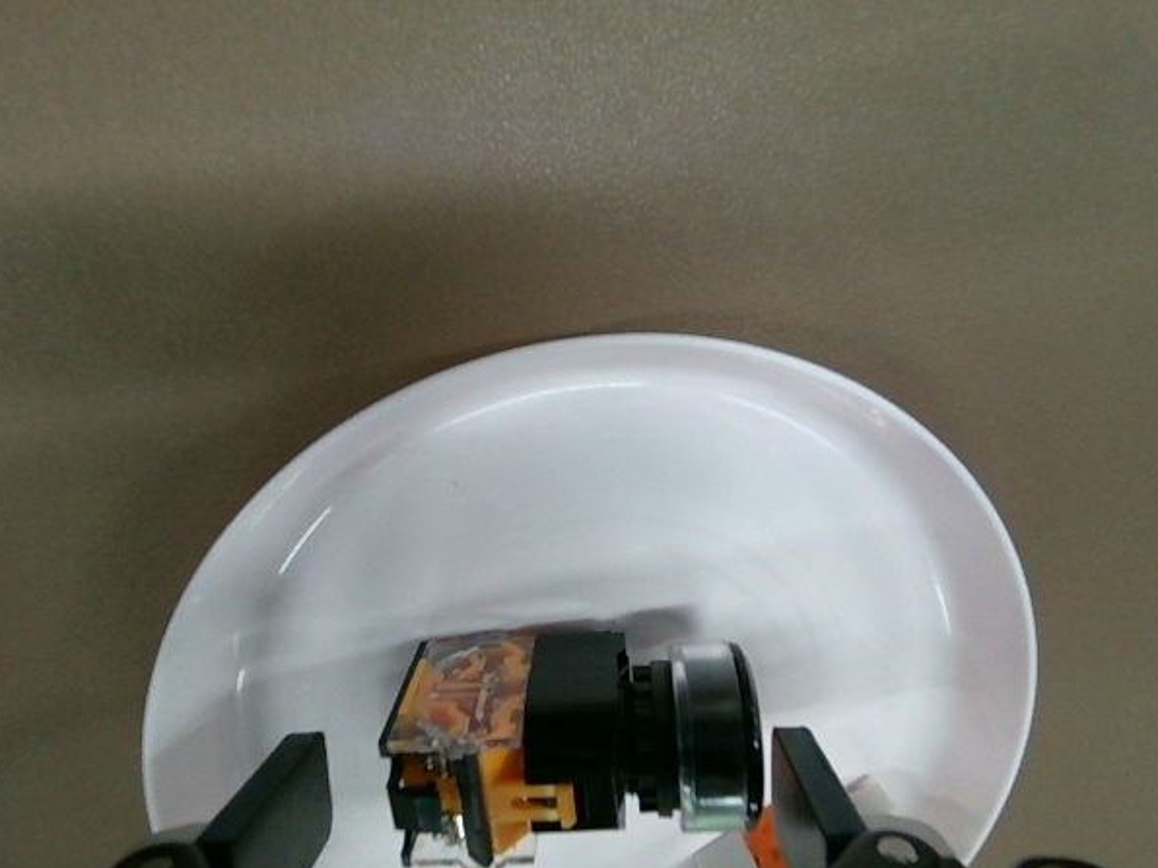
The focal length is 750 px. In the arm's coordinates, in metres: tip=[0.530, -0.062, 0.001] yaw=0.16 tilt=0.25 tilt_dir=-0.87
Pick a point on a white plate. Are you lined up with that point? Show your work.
White plate: pixel (614, 488)
Spot straight below the gripper: (546, 720)
Gap right in the image ≈ 0.015 m
Gap up in the image ≈ 0.057 m
Image right, in the arm's axes = (cos(yaw), sin(yaw)) = (cos(0.16), sin(0.16)) = (0.987, 0.159)
Image up, in the arm's axes = (-sin(yaw), cos(yaw)) = (-0.159, 0.987)
Move = gap right * image right + gap up * image up = 0.015 * (0.987, 0.159) + 0.057 * (-0.159, 0.987) = (0.006, 0.059) m
Goal = tip + move = (0.530, -0.062) + (0.006, 0.059) = (0.536, -0.003) m
Distance to move = sqrt(0.006^2 + 0.059^2) = 0.059 m
Lined up (within 0.02 m)? 0.059 >= 0.02, so no
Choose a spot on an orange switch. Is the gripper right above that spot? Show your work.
Orange switch: pixel (554, 740)
Spot straight below the gripper: (546, 720)
Gap right in the image ≈ -0.001 m
Gap up in the image ≈ 0.023 m (measured parallel to the ground, though from here the point appears below the landing spot)
Image right, in the arm's axes = (cos(yaw), sin(yaw)) = (cos(0.16), sin(0.16)) = (0.987, 0.159)
Image up, in the arm's axes = (-sin(yaw), cos(yaw)) = (-0.159, 0.987)
Move = gap right * image right + gap up * image up = -0.001 * (0.987, 0.159) + 0.023 * (-0.159, 0.987) = (-0.005, 0.023) m
Goal = tip + move = (0.530, -0.062) + (-0.005, 0.023) = (0.525, -0.039) m
Distance to move = sqrt((-0.005)^2 + 0.023^2) = 0.024 m
Lined up (within 0.02 m)? 0.024 >= 0.02, so no
